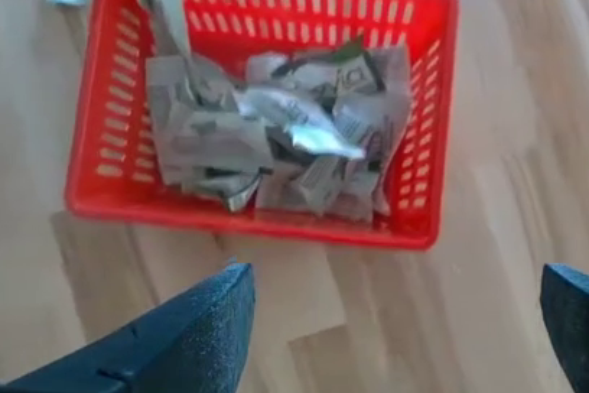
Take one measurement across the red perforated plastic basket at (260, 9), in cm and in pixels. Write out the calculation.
True span ≈ 14.9 cm
Opposite edges: (81, 82), (448, 118)
Apparent span = √((448 − 81)² + (118 − 82)²) = 369 px
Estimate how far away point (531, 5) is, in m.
0.255
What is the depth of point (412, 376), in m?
0.242
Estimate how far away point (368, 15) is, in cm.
21.9
